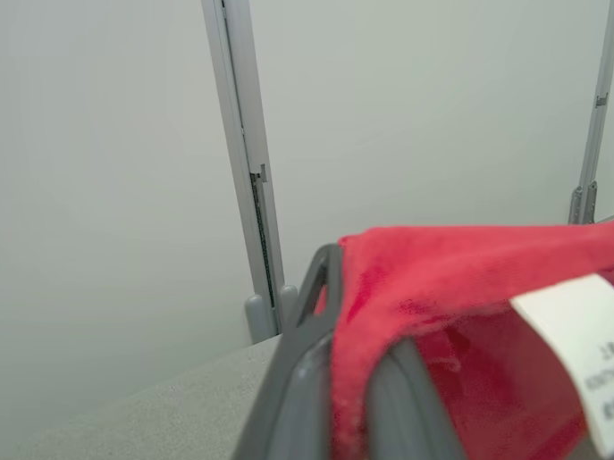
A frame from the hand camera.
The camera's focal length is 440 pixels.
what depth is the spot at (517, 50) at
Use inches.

37.6 inches

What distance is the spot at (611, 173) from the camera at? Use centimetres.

129.3 centimetres

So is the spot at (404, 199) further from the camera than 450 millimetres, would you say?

Yes

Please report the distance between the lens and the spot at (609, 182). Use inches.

51.4 inches

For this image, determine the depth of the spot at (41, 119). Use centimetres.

64.4 centimetres

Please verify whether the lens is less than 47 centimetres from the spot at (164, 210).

No

